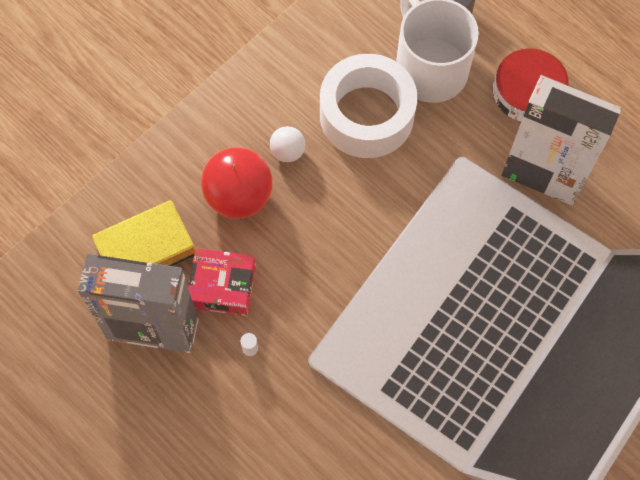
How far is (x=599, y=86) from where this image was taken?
7.005 feet

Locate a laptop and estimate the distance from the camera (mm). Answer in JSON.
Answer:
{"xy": [496, 336], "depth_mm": 1232}

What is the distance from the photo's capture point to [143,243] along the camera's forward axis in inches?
49.28

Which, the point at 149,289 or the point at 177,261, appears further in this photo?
the point at 177,261

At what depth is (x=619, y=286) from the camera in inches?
47.52

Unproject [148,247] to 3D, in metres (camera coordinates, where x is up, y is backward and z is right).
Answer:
(-0.008, -1.250, -0.189)

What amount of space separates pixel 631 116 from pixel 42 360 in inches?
51.04

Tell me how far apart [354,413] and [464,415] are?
0.117 meters

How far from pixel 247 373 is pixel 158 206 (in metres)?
0.212

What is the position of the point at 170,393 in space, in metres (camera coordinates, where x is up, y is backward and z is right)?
(-0.165, -1.220, -0.161)

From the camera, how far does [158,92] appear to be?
6.973 feet

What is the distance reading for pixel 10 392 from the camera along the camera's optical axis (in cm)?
122.0

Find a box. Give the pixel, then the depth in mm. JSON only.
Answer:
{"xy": [559, 140], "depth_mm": 1186}

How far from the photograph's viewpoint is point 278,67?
1.366m

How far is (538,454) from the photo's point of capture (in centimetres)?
110.6

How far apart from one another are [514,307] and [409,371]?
13.7 centimetres

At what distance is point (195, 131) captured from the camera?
4.376 ft

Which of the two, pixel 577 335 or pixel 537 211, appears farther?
pixel 537 211
